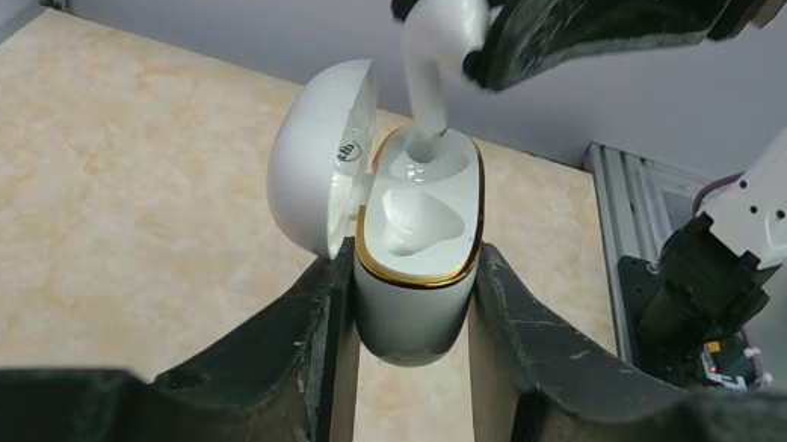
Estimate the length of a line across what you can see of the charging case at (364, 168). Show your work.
Actual size: about 5.2 cm
Opposite edges: (306, 87), (466, 308)
Apparent size = sqrt((466 - 306)^2 + (308 - 87)^2) = 273 px
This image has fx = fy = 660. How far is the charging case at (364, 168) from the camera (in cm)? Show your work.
Distance = focal length * actual size / apparent size = 660 * 5.2 / 273 = 12.6 cm
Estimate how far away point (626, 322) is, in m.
0.65
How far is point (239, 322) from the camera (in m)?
0.53
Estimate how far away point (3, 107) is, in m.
0.64
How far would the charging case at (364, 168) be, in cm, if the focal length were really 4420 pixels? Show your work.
Distance = focal length * actual size / apparent size = 4420 * 5.2 / 273 = 84.2 cm
